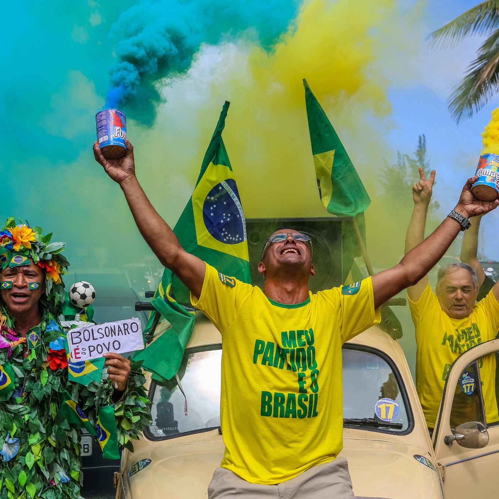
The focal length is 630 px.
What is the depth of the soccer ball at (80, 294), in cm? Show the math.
Opposite edges: (68, 294), (95, 294)
Real span: about 14.9 cm
Span in pixels = 95 - 68 = 27 px
Distance from the camera = focal length * real span / span in pixels = 630 * 14.9 / 27 = 347.7 cm
